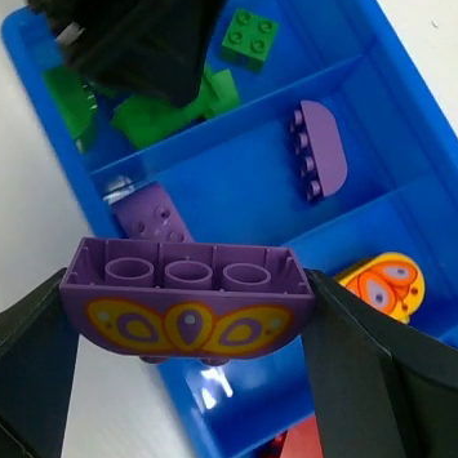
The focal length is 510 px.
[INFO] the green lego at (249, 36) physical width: 1.2 inches
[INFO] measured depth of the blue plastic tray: 12.5 inches
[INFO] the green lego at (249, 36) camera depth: 13.4 inches
